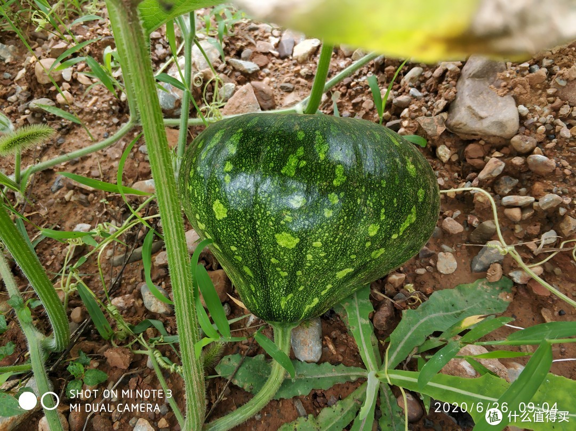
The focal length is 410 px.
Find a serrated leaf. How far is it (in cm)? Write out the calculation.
Pixel: (289, 386)
Endpoints: (216, 370), (365, 376)
Size in the image = √((365 − 216)² + (376 − 370)²) = 149 px
True size ≈ 10.8 cm
Depth = focal length × true size ÷ size in the image = 410 × 10.8 ÷ 149 = 29.7 cm
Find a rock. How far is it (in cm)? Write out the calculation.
Pixel: (482, 102)
Endpoints: (474, 55), (488, 137)
Size in the image = √((488 − 474)² + (137 − 55)²) = 83 px
True size ≈ 7.2 cm
Depth = focal length × true size ÷ size in the image = 410 × 7.2 ÷ 83 = 35.6 cm
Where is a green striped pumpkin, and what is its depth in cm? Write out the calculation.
Pixel: (306, 206)
Endpoints: (181, 199), (437, 213)
Size in the image = √((437 − 181)² + (213 − 199)²) = 256 px
True size ≈ 16.1 cm
Depth = focal length × true size ÷ size in the image = 410 × 16.1 ÷ 256 = 25.8 cm
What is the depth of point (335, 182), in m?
0.249
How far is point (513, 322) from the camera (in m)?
0.317
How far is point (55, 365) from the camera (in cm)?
30.0
